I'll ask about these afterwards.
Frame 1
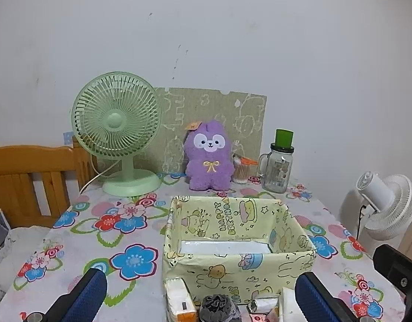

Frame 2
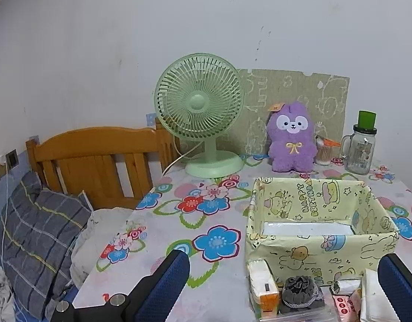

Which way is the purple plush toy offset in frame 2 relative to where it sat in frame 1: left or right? right
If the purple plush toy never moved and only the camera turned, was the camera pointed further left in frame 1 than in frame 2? no
